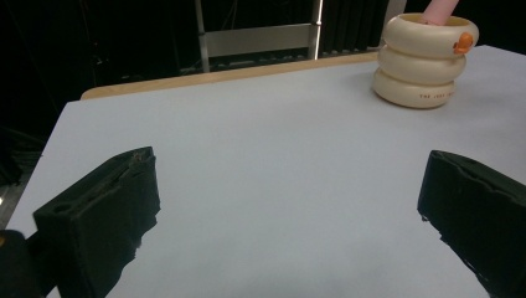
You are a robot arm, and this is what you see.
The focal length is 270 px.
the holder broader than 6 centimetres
yes
